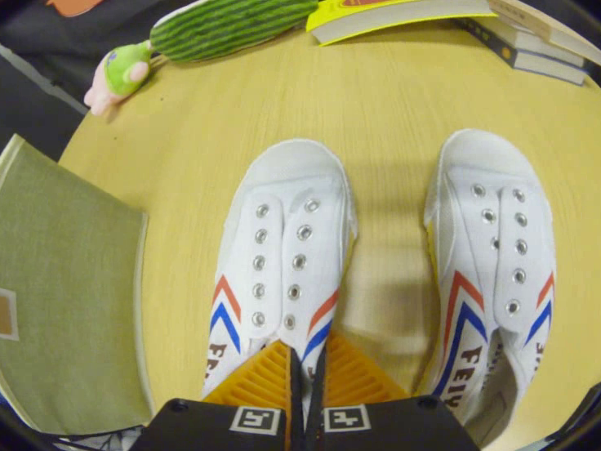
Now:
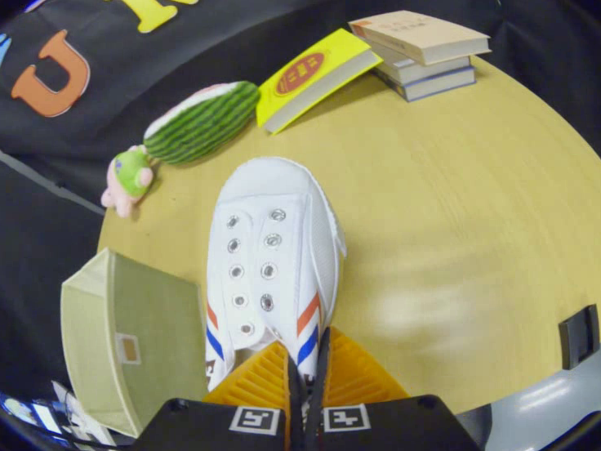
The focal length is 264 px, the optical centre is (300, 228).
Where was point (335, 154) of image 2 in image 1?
[409, 81]
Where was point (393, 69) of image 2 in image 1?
[507, 29]
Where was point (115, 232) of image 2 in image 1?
[83, 133]
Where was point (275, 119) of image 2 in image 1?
[330, 28]
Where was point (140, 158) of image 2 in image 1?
[140, 52]
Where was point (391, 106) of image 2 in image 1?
[490, 64]
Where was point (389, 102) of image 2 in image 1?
[487, 59]
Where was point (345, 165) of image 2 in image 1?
[422, 98]
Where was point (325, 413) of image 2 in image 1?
on the gripper
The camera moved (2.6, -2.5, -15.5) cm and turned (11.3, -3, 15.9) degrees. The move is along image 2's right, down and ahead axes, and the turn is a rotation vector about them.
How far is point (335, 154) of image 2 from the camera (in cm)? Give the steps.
Same point in image 1: (409, 81)
Lens distortion: too large to triangulate
Depth ≈ 40.9 cm
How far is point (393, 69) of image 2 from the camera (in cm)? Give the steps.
Same point in image 1: (507, 29)
Lens distortion: too large to triangulate
Depth ≈ 34.6 cm
